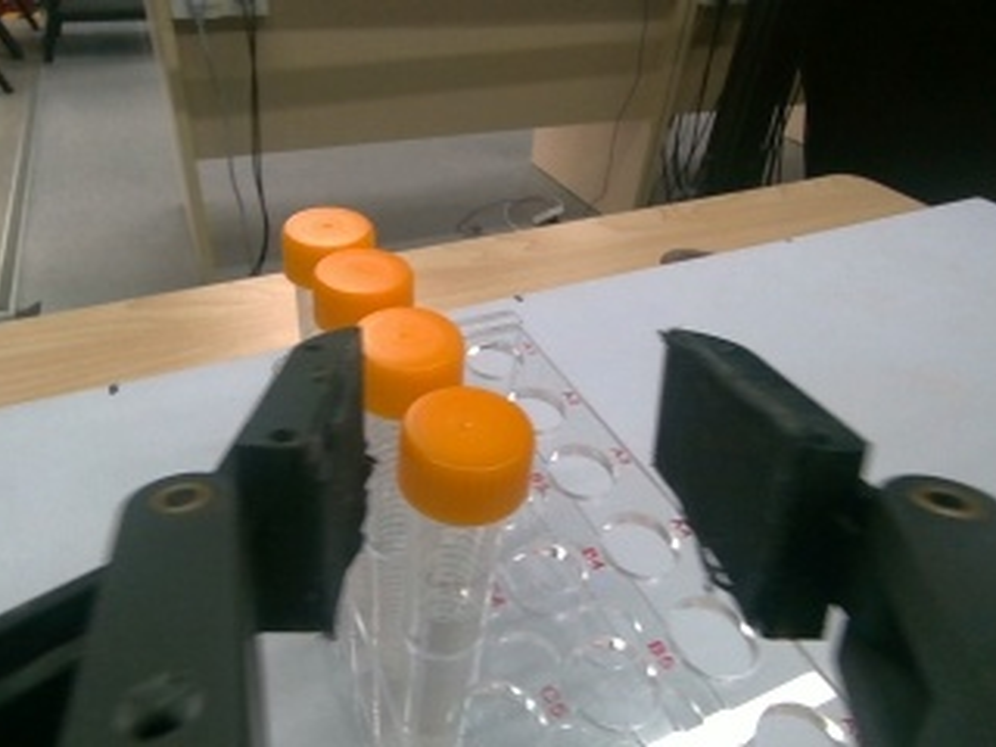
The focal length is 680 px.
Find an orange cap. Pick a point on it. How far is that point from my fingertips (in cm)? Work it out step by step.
Where the fingertips would meet: at (503, 385), depth ≈ 11.2 cm
Orange cap: at (465, 437), depth ≈ 10.0 cm
Forward = object depth − fingertip depth = 10.0 − 11.2 = -1.2 cm
Right of the fingertips ≈ -0.7 cm
Down from the fingertips ≈ 0.8 cm
Distance = √(forward² + right² + down²) = √((-1.2)² + (-0.7)² + 0.8²) = 1.6 cm
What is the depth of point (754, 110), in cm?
134.5
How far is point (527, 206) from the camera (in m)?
2.048
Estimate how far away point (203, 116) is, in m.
1.322
